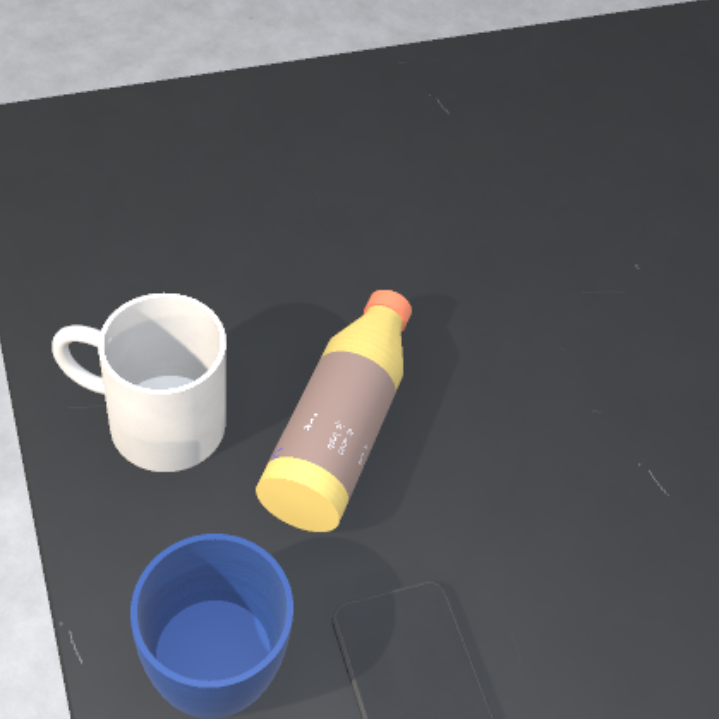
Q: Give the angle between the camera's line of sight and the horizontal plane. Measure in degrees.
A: about 54 degrees
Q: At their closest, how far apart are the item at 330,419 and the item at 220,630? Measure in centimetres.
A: about 5.1 centimeters
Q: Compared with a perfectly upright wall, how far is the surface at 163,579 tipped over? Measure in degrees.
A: about 3 degrees
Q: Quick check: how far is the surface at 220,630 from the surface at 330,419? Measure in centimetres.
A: about 13.6 centimeters
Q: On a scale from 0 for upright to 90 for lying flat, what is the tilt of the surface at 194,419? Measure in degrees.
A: about 0 degrees
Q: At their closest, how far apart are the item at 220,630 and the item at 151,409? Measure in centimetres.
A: about 7.9 centimeters
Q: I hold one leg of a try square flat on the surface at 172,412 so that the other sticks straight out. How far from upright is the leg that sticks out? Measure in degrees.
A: about 90 degrees
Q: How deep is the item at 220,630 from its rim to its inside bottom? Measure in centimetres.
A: about 6.4 centimeters
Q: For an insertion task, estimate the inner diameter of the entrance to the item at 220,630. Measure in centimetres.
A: about 7.6 centimeters
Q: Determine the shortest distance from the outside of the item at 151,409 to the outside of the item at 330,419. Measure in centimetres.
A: about 4.0 centimeters
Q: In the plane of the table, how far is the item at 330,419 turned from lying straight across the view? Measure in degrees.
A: about 70 degrees
